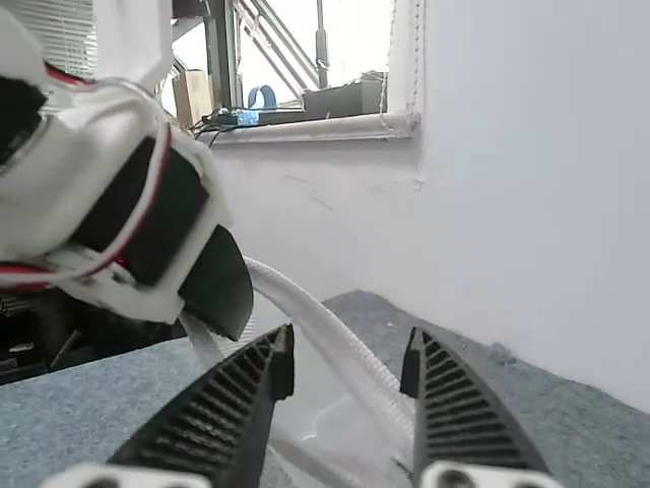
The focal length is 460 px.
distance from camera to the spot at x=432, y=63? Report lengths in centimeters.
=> Maybe 56.2 cm.
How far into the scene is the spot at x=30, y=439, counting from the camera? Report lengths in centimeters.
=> About 39.3 cm from the camera.
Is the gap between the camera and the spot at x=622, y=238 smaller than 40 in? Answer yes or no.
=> Yes.
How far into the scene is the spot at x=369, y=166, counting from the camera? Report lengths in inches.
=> It's about 27.4 in away.
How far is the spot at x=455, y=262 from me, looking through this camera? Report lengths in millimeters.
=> Estimated at 594 mm.
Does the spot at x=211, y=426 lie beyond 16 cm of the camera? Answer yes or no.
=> No.
